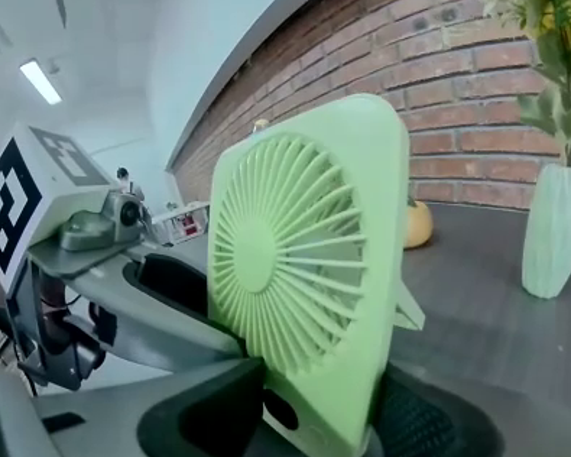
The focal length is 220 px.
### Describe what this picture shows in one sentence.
A gripper holds a light green portable fan above a dark grey surface, with a brick wall behind it and a pale vase of greenery to the right.

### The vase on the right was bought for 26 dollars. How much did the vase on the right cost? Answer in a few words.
26 dollars

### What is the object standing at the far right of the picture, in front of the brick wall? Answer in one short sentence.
It is a pale vase with a leafy plant in it.

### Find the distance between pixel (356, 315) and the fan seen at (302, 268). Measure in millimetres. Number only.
27

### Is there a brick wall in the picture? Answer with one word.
Yes

